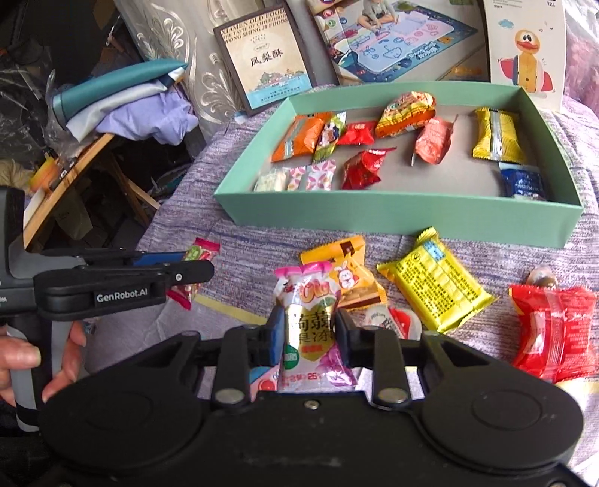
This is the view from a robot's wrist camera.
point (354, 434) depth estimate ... 4.5 centimetres
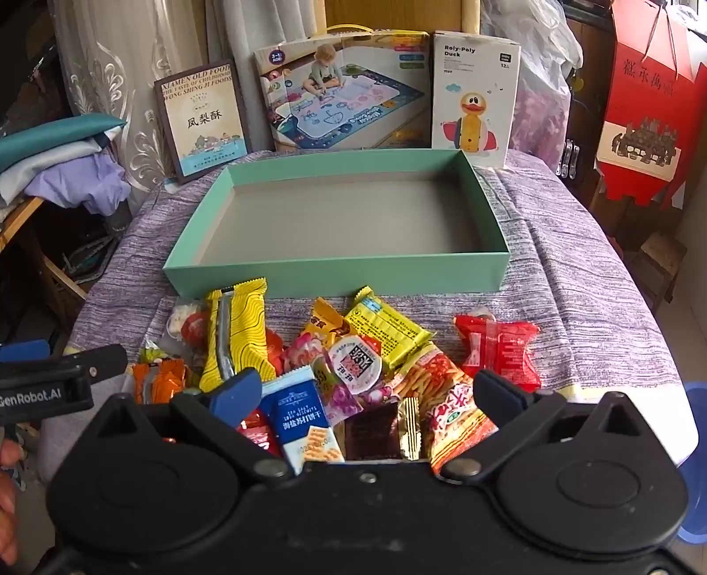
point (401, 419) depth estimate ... 23.7 centimetres
